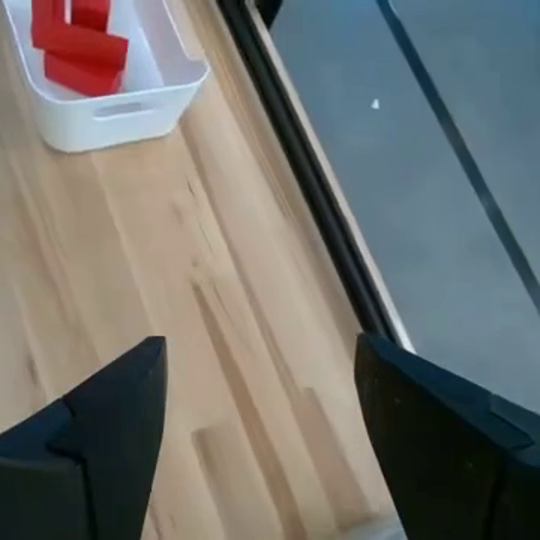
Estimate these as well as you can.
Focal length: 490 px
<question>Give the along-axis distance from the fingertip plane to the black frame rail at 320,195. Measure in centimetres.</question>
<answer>Close to 36.9 centimetres.</answer>
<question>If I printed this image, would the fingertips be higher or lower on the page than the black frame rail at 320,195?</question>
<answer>The fingertips are lower in the image.</answer>
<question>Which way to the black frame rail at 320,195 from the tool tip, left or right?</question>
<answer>Easy: right.</answer>
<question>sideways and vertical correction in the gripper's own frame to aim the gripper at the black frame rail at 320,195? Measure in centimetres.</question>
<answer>It's 8.5 centimetres right and 4.0 centimetres down in the gripper's frame.</answer>
